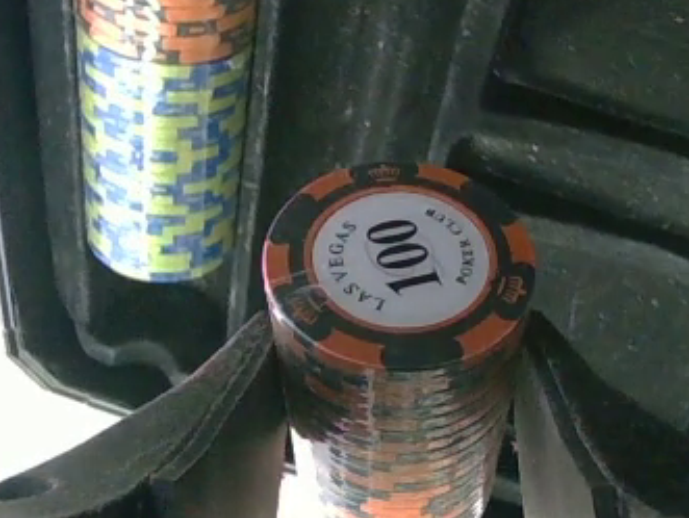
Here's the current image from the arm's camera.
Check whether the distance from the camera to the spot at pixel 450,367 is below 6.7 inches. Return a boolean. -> True
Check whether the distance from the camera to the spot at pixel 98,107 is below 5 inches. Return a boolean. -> False
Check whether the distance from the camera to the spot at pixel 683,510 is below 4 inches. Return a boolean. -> True
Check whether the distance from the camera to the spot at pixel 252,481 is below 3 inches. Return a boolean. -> False
